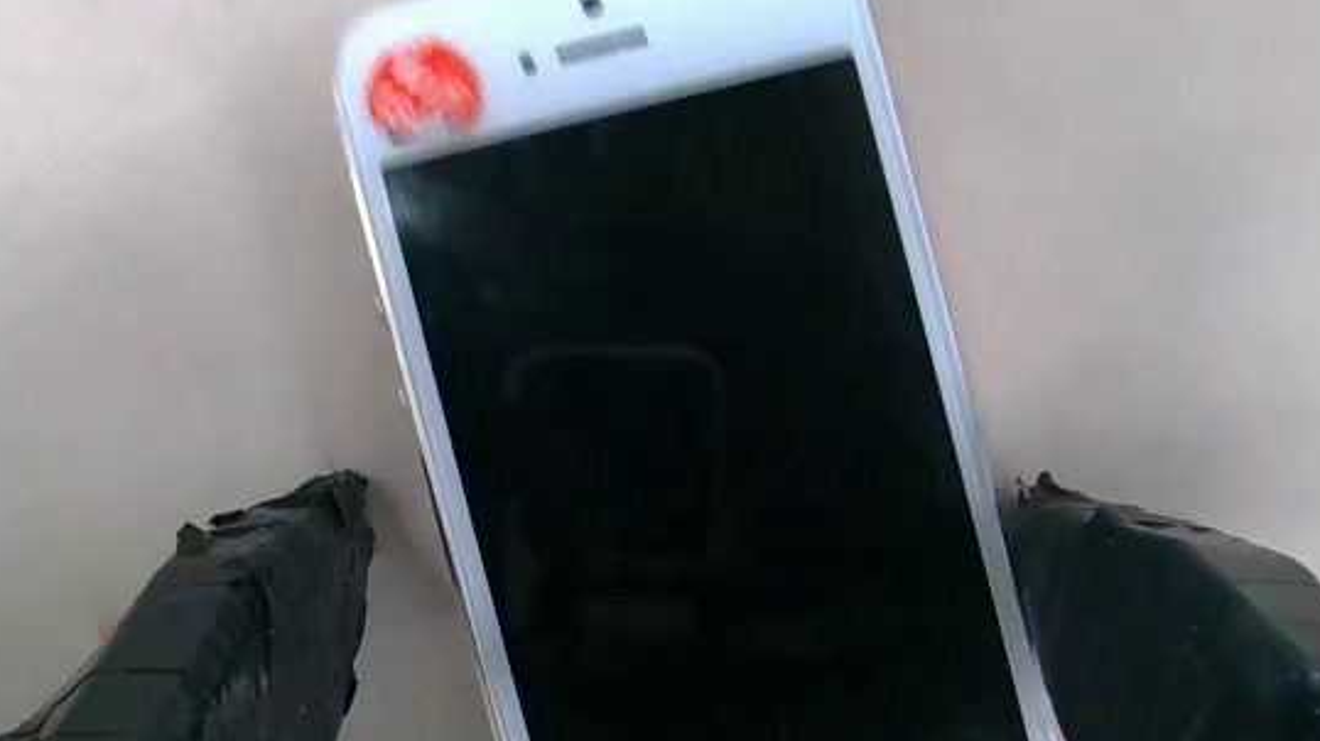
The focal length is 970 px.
Give me the longest visible dimension of the round red sticker. A rough figure will do. Don't use digits.
Answer:
One centimetre
